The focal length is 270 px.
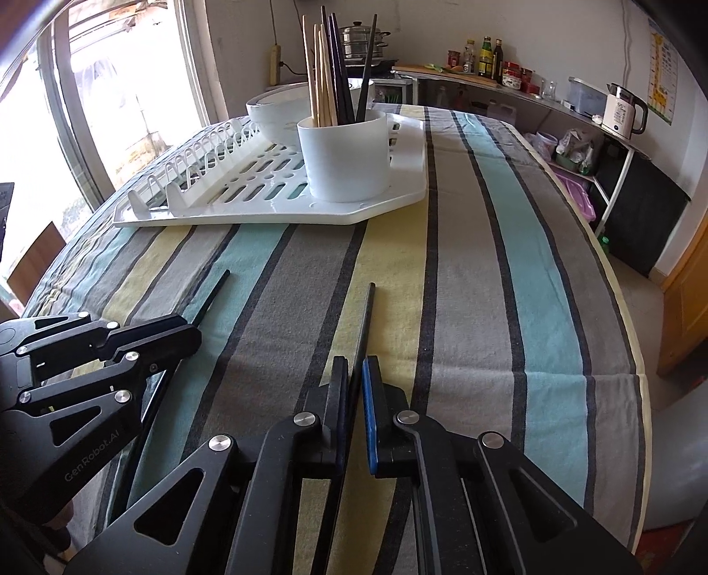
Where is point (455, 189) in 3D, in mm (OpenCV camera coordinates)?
(95, -99, 224)

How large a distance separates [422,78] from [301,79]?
2.022ft

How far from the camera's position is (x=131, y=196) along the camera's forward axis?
224 millimetres

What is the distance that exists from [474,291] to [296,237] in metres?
0.126

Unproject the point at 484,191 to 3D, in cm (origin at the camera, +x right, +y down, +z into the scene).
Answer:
(12.5, -10.0, 22.2)

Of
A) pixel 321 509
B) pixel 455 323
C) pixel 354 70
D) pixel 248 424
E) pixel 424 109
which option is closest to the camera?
pixel 321 509

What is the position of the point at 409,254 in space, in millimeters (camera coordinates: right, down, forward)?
(38, -27, 173)

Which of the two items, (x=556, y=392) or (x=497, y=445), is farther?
(x=556, y=392)

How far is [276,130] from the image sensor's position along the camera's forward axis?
244 millimetres

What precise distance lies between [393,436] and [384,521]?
5.2cm

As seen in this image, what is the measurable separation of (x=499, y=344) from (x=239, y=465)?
131 millimetres

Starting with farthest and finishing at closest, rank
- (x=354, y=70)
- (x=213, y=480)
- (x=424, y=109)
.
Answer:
(x=354, y=70), (x=424, y=109), (x=213, y=480)

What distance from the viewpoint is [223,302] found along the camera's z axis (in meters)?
0.159

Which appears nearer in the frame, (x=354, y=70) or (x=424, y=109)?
(x=424, y=109)

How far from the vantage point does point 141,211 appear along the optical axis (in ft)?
0.779

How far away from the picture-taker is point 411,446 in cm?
7.0

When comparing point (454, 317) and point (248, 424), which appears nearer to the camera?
point (248, 424)

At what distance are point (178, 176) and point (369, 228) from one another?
11.02 inches

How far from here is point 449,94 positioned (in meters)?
1.029

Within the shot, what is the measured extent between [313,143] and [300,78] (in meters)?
1.419

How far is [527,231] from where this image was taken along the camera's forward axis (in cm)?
18.5

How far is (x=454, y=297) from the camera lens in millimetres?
150

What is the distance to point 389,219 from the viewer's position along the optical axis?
199mm
